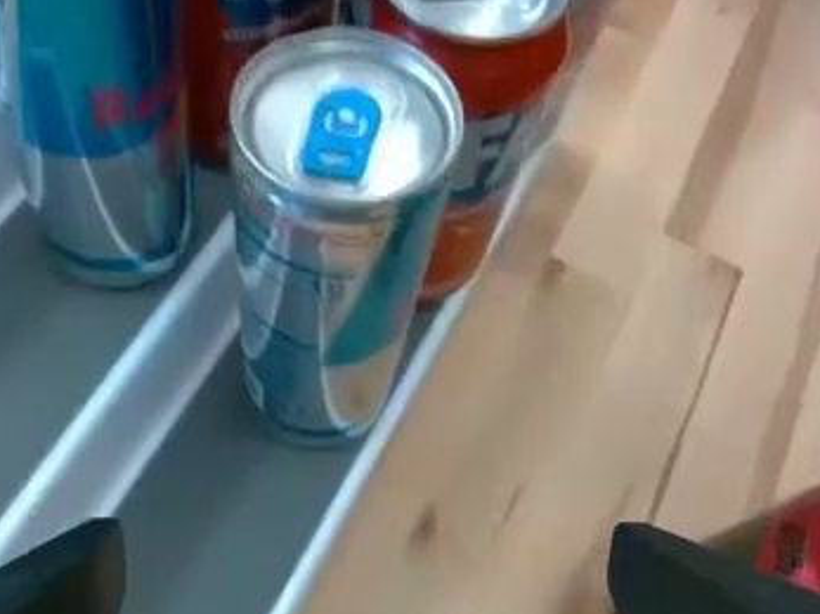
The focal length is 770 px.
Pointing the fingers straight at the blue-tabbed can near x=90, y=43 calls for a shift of 5.6 cm to the left and 7.6 cm up.
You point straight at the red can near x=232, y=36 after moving 3.1 cm to the left and 8.5 cm up.
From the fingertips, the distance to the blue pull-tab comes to 10.4 cm.
